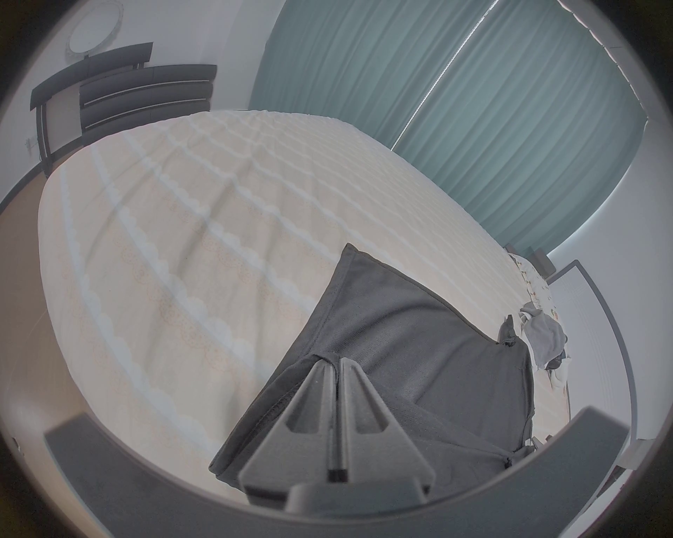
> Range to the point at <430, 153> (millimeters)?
around 1185 mm
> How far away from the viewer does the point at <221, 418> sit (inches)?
around 3.9 in
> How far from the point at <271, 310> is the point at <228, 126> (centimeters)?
around 49.3 cm
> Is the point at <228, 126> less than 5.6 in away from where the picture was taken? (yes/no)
no
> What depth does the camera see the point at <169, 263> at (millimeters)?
around 140 mm
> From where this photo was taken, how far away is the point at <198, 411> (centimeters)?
around 9.3 cm
